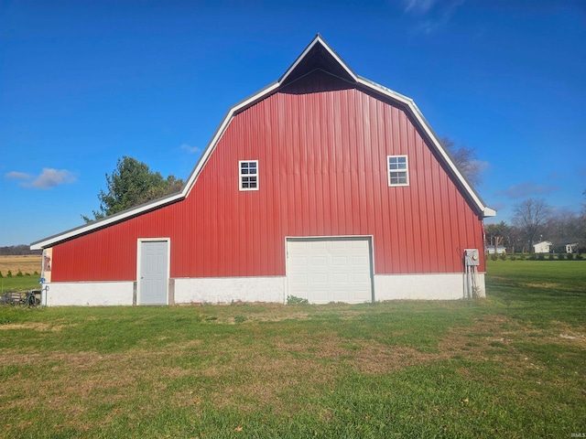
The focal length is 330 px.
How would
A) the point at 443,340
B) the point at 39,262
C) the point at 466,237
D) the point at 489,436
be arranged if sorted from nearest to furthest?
the point at 489,436
the point at 443,340
the point at 466,237
the point at 39,262

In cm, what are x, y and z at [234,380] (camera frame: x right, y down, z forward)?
(-82, 226, 465)

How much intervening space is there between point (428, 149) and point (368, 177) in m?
2.38

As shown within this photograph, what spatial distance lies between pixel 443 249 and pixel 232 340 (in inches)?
322

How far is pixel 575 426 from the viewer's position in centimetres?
335

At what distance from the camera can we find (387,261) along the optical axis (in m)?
11.6

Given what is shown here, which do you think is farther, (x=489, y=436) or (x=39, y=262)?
(x=39, y=262)

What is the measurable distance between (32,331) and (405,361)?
8562 millimetres

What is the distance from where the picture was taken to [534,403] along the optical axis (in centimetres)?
382

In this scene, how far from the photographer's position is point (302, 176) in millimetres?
12047

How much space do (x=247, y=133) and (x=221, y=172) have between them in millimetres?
1745

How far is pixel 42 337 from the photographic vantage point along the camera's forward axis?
7430mm

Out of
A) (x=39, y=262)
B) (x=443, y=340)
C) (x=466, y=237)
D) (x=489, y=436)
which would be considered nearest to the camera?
(x=489, y=436)

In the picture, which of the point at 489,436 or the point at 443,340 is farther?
the point at 443,340

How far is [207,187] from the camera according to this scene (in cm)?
1216

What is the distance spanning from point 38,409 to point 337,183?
9915 millimetres

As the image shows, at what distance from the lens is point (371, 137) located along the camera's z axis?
12070 millimetres

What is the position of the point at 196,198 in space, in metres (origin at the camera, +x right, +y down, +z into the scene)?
(-3.54, -0.75, 12.12)

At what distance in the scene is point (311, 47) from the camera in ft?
37.5

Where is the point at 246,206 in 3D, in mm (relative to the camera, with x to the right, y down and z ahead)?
(-1679, -482, 12023)

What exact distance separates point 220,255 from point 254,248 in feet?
4.03

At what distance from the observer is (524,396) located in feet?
13.2
